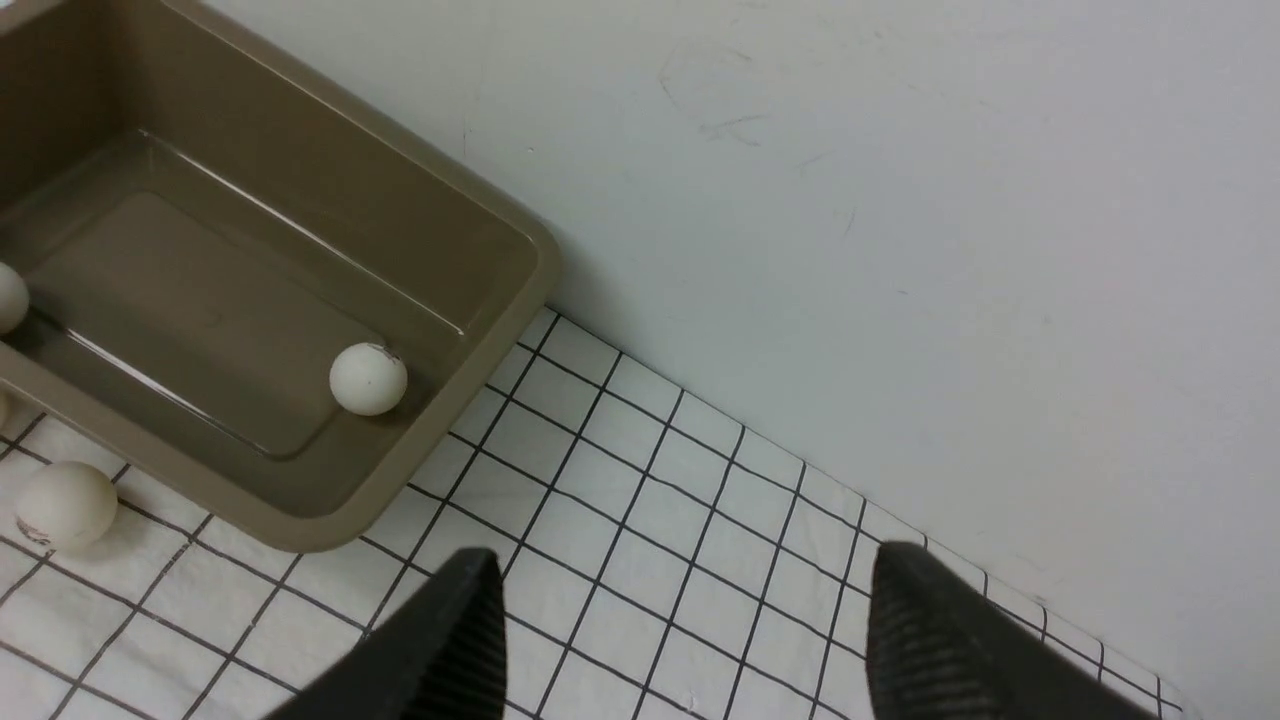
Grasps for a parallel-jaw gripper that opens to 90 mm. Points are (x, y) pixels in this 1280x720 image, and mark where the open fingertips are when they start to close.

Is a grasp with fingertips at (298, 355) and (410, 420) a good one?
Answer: No

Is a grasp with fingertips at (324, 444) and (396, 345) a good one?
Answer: Yes

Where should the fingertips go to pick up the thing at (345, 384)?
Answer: [[324, 444], [404, 348]]

